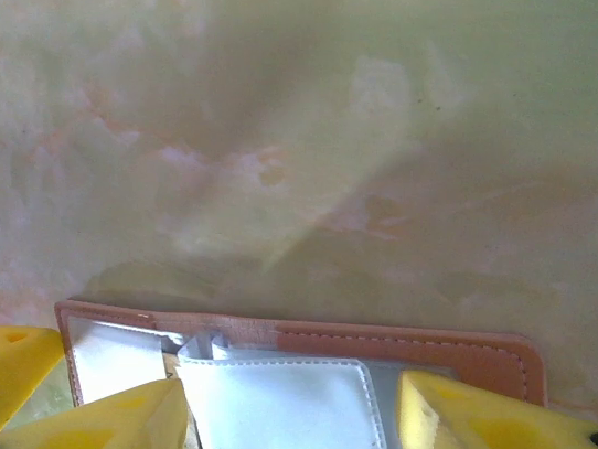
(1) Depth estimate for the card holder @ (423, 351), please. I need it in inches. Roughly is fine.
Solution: ~4 in
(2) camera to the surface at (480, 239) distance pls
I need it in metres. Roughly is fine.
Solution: ~0.09 m
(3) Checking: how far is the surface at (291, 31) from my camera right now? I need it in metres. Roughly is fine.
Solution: ~0.10 m
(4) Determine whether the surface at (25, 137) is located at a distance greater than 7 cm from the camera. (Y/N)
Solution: Y
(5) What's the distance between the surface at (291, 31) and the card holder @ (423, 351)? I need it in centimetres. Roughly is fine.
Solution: ~8 cm
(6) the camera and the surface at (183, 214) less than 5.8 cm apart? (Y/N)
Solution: N
